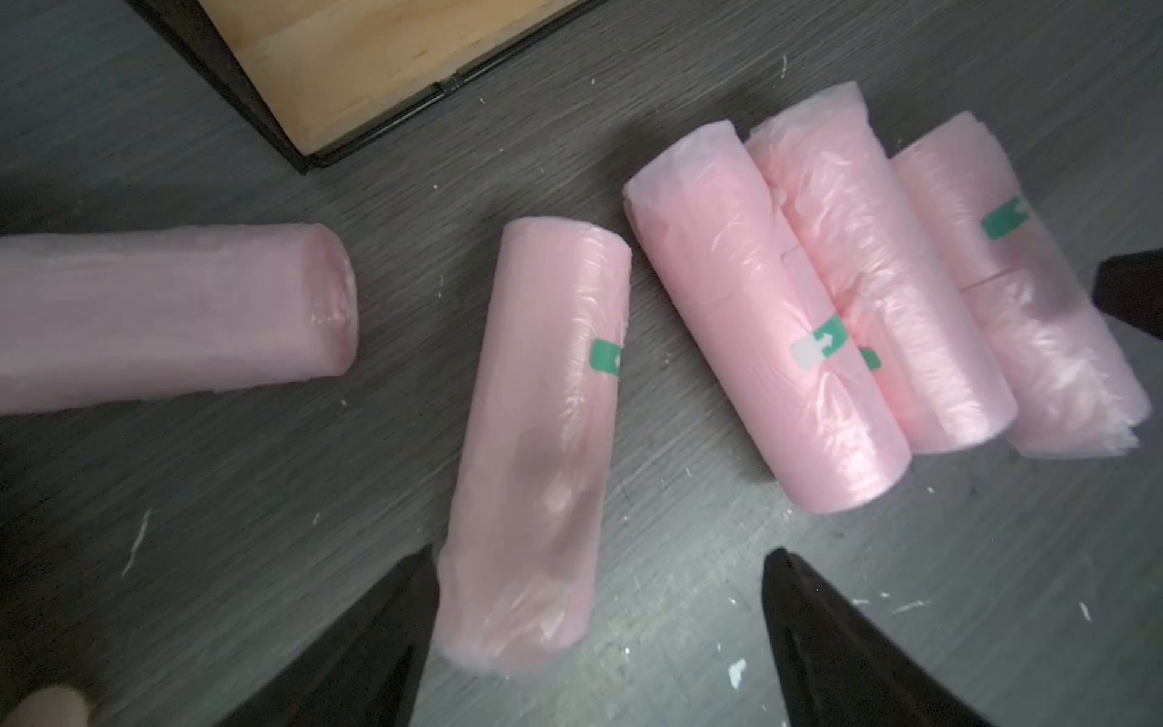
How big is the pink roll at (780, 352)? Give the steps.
True size: about 13.9 cm
Endpoints: (667, 150), (864, 502)
Size in the image = sqrt((864 - 667)^2 + (502 - 150)^2) = 403 px
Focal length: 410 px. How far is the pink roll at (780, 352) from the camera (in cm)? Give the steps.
Distance from the camera = focal length * true size / size in the image = 410 * 13.9 / 403 = 14.1 cm
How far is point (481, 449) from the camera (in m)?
0.126
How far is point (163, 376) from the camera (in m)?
0.123
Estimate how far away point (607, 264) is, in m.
0.139
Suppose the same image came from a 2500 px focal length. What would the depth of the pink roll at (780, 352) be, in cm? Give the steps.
Distance from the camera = focal length * true size / size in the image = 2500 * 13.9 / 403 = 86.2 cm
